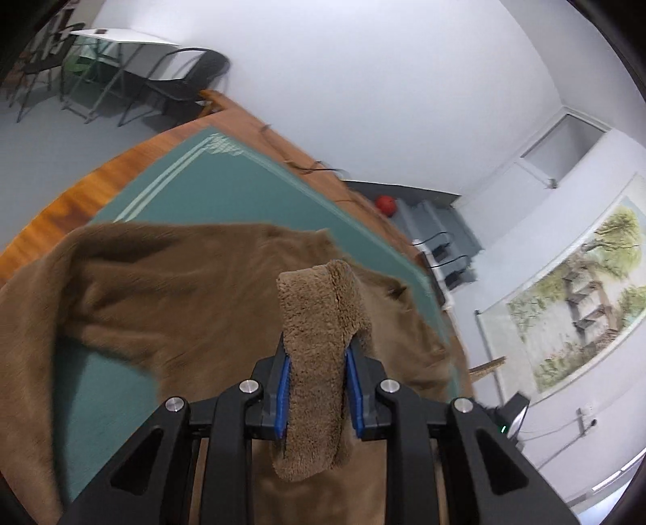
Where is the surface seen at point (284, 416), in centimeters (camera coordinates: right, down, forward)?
(-1.1, 4.5, 7.0)

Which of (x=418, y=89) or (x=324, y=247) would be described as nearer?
(x=324, y=247)

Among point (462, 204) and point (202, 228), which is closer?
point (202, 228)

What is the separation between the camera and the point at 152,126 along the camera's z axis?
139.6cm

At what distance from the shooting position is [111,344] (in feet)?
0.429

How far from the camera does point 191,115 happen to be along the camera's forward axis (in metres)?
1.590

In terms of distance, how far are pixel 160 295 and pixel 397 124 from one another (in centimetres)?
211.1

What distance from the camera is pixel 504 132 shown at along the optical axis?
156.5cm

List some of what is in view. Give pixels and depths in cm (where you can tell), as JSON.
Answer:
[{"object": "green mat", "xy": [242, 190], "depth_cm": 38.1}, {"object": "folding table", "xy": [121, 73]}, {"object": "brown fleece garment", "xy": [170, 291], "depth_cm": 19.1}, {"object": "wooden table", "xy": [81, 194]}, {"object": "red ball", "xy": [386, 204], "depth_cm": 210.7}]

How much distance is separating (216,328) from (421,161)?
2.254 meters

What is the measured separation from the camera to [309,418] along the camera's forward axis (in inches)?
3.69

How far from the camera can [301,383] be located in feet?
0.314

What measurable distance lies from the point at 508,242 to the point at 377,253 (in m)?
1.587

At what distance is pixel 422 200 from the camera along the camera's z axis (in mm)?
2224

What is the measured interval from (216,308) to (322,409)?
15.8 centimetres

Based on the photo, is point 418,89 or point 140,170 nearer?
point 140,170

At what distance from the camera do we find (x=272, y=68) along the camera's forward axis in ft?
4.513

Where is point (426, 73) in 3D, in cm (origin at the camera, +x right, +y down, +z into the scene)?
(84.6, -158.4, 133.1)
